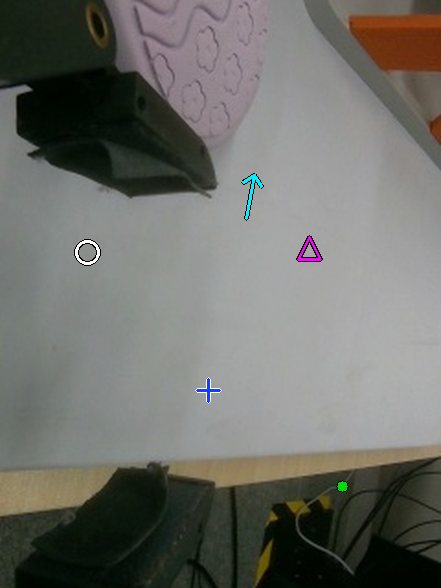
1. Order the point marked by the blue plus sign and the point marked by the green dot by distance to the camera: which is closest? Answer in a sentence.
The point marked by the blue plus sign is closer.
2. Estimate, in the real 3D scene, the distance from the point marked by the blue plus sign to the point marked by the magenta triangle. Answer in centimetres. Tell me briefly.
Just about 9.3 cm.
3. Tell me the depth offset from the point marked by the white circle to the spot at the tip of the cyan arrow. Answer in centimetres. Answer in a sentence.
It's 5.0 cm deeper.
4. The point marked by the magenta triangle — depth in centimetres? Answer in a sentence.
It's about 21.2 cm away.
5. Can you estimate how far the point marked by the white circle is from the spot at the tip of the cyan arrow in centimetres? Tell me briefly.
Approximately 8.8 cm.
